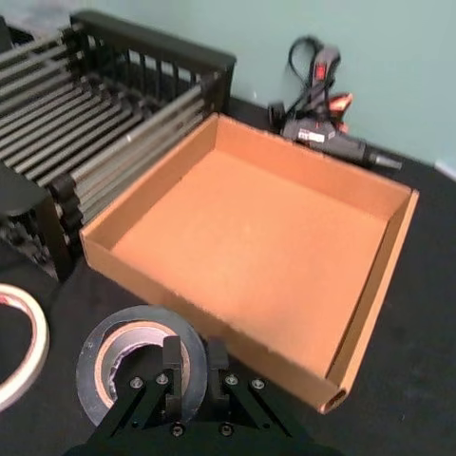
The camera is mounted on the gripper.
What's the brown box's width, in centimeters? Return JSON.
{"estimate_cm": 20.3}
